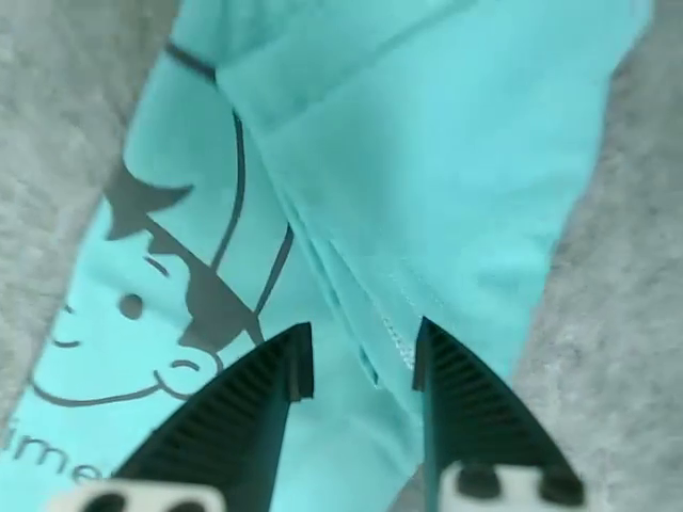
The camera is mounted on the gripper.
(1) How far off is the teal shirt at [427, 161] from whoever took this picture (cm)? Round it.
Solution: 16 centimetres
(2) What's the z-distance of the point at [151, 367] from the camera (cm)? Round it.
Solution: 19 centimetres
(3) How far into the scene is the point at [655, 290], counting from the camera (cm)? Round it.
Solution: 17 centimetres
(4) Where along the depth axis is the point at [200, 384], counting from the camera (cm)? Round it.
Solution: 19 centimetres
